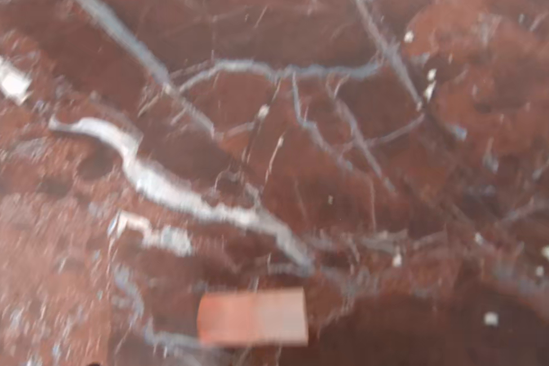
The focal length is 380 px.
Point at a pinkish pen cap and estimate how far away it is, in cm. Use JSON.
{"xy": [253, 316], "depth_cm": 13.1}
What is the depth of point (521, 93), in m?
0.13
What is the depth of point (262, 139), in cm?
14.7
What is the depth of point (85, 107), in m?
0.17
